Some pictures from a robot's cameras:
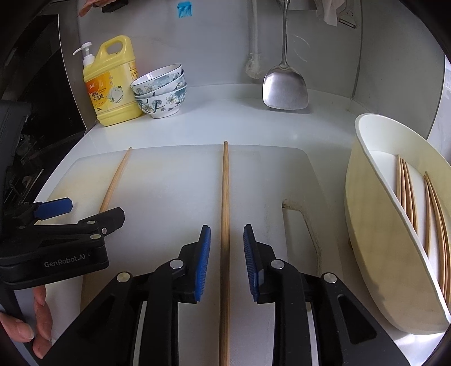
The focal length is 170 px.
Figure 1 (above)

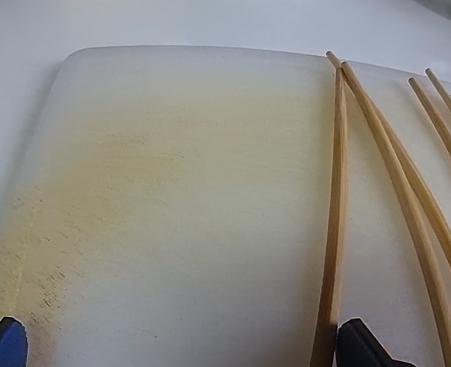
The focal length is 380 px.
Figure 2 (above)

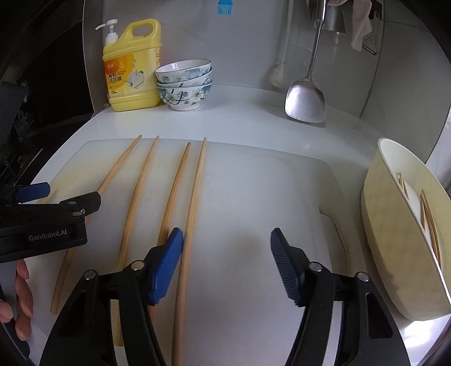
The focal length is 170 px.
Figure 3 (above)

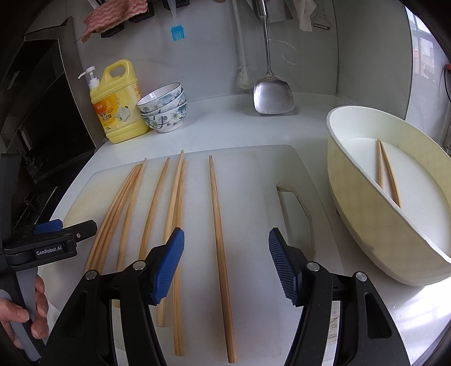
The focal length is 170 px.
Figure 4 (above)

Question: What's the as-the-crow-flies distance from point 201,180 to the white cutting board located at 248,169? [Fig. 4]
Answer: 62 mm.

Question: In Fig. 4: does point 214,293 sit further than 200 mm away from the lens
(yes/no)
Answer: No.

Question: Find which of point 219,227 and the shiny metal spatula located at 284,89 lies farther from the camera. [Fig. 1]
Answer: The shiny metal spatula located at 284,89.

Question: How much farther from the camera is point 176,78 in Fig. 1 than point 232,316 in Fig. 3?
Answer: 179 mm.

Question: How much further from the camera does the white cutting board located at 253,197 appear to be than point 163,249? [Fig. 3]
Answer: 73 mm.

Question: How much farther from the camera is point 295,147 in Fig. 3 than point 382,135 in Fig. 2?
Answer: 81 mm.

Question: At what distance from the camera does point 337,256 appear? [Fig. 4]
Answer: 123 mm.

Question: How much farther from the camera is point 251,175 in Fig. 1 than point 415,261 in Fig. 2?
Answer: 39 mm.

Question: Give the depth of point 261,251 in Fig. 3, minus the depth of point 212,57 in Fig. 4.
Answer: -212 mm.

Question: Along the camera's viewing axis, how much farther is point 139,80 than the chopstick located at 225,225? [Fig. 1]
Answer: 154 mm.

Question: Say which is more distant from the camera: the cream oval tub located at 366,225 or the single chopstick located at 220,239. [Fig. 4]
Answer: The single chopstick.

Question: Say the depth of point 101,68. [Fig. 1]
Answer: 228 mm.

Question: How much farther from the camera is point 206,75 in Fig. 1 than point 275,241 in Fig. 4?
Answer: 238 mm.

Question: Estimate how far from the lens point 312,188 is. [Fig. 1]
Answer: 161 mm.

